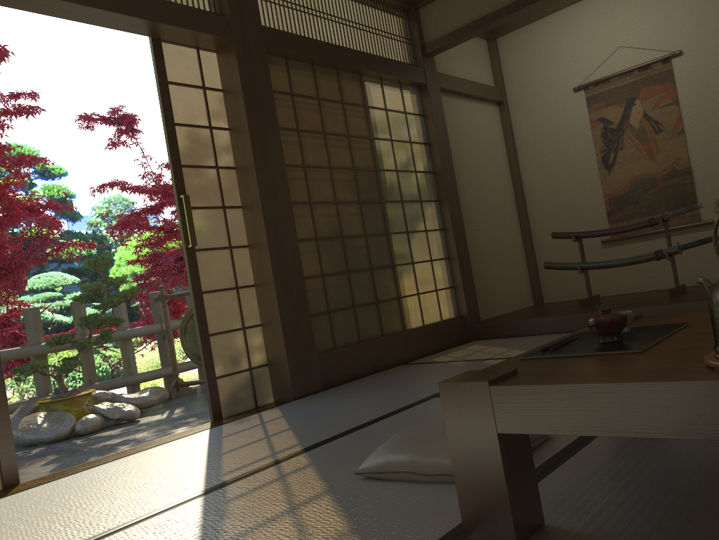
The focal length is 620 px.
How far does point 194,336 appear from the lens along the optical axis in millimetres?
5676

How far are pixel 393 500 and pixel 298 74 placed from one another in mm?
3322

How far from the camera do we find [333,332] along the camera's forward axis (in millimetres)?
4202

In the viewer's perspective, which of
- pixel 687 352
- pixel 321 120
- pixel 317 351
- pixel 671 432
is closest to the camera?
pixel 671 432

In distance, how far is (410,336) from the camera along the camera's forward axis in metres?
4.73

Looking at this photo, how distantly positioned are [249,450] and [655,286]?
4385 mm

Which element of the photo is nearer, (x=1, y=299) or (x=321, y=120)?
(x=321, y=120)

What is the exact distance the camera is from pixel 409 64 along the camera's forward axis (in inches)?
210

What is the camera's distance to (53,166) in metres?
9.17

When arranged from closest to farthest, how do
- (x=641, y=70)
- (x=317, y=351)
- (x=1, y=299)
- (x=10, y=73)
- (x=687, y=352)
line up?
(x=687, y=352) → (x=317, y=351) → (x=641, y=70) → (x=1, y=299) → (x=10, y=73)

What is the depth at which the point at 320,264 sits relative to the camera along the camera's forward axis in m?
4.20

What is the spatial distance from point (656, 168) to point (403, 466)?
15.3 ft

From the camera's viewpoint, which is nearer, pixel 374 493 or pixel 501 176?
pixel 374 493

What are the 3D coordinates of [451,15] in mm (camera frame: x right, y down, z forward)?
(766, -2121, 5204)

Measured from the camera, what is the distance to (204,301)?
3.62 meters

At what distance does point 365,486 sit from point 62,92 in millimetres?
9349

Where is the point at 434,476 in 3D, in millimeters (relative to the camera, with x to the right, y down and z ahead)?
(217, 592, 1789)

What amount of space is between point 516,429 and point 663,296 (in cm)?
416

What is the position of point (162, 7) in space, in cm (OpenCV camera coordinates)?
(-110, -146, 347)

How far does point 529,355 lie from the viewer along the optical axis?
1574 mm

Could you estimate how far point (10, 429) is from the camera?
9.09 feet

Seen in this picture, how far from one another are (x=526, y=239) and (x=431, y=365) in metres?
2.62

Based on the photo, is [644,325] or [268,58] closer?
[644,325]
